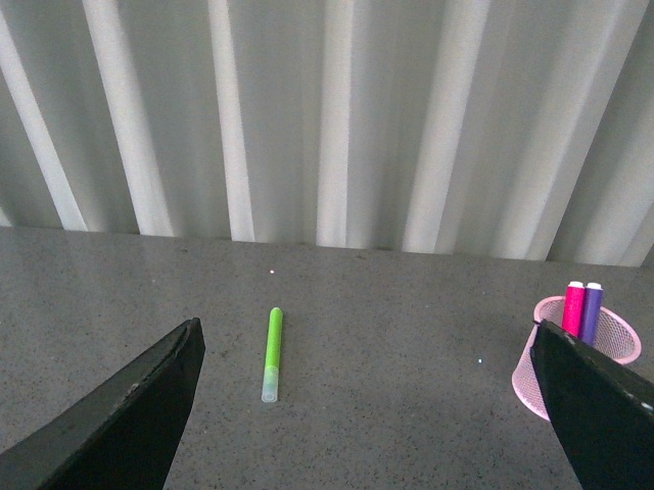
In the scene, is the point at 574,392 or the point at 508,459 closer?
the point at 574,392

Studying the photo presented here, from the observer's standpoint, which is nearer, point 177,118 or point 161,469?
point 161,469

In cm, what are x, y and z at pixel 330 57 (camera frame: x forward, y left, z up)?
(52.9, -0.5, 25.2)

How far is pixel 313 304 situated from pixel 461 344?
0.644ft

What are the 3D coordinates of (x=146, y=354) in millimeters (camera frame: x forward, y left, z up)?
(82, 37, -21)

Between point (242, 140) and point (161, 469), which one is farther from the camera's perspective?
point (242, 140)

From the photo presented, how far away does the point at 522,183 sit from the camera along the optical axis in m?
0.633

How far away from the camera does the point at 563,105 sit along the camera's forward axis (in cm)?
55.2

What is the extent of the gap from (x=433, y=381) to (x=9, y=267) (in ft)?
2.047

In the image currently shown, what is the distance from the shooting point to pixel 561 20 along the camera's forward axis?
50.8cm

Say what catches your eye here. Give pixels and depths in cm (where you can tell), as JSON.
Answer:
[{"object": "pens", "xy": [588, 309], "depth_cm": 36.3}, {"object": "cup", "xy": [604, 331]}]

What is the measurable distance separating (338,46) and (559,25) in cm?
28.1

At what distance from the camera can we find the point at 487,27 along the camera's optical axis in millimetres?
491

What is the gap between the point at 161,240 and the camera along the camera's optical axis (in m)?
0.693

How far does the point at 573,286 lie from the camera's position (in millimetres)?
367

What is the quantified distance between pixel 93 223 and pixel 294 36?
1.490 feet

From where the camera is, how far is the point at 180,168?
652 millimetres

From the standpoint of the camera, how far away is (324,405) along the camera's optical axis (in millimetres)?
414
